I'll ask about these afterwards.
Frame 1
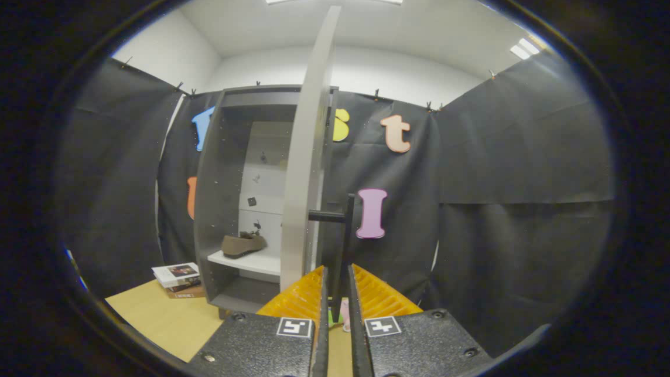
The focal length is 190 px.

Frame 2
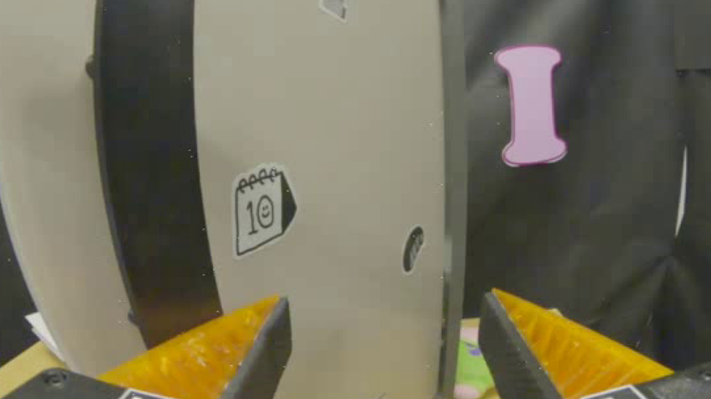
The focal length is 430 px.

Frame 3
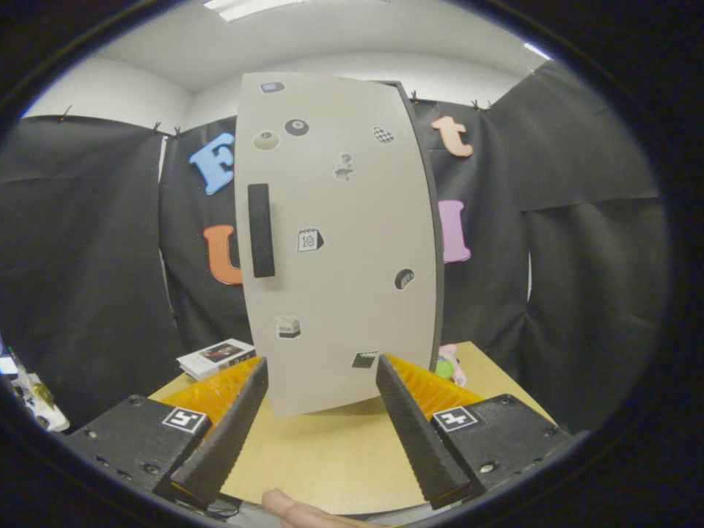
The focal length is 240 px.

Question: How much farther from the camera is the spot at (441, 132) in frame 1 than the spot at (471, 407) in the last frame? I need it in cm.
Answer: 104.6 cm

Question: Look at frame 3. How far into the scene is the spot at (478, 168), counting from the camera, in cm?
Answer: 96.2 cm

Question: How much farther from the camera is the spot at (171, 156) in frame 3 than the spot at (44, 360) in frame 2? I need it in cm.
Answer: 25.6 cm

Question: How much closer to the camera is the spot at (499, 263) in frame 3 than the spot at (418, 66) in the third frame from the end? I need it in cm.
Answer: 42.1 cm

